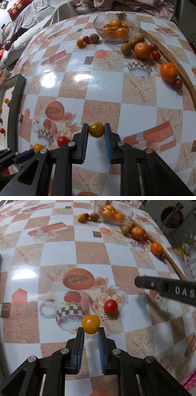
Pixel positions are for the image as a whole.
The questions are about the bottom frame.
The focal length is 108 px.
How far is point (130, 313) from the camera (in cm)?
17.9
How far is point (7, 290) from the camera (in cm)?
14.3
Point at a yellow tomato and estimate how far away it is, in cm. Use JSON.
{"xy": [90, 324], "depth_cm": 11.6}
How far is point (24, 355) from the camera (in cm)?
12.4
